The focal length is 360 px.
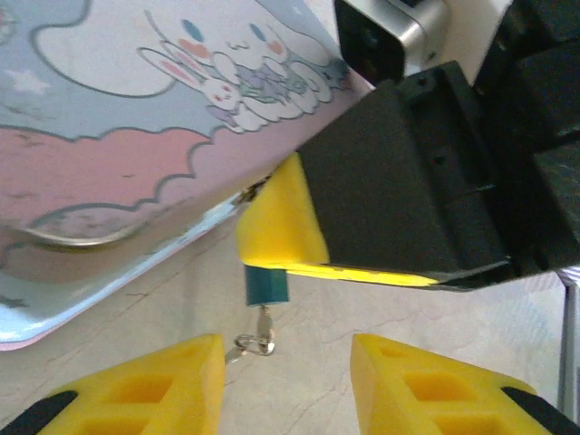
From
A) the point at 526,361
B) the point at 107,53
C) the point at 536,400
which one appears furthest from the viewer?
the point at 526,361

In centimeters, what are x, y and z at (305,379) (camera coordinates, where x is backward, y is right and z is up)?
(-16.9, 1.0, -7.7)

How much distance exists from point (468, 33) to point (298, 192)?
3.59 inches

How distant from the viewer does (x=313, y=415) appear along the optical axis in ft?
0.533

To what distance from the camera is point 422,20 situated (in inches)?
4.62

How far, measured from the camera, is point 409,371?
0.071 m

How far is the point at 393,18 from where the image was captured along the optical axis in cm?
11.9

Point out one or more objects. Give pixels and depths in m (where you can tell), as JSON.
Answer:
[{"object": "key", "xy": [260, 331]}, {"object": "padlock", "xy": [265, 285], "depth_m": 0.121}]

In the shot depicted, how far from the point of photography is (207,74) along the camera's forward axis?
9.9cm

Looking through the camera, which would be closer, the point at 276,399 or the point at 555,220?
the point at 555,220

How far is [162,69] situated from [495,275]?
0.109 metres

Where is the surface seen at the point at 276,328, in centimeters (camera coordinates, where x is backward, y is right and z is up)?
(-17.2, -0.4, -5.3)

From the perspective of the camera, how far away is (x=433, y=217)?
0.087 meters

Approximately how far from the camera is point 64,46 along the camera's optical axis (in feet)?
0.249

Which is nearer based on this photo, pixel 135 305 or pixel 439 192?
pixel 439 192

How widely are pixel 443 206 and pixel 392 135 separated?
2.3 cm

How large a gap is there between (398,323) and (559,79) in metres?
0.191

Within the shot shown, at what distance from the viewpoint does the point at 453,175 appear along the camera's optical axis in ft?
0.313
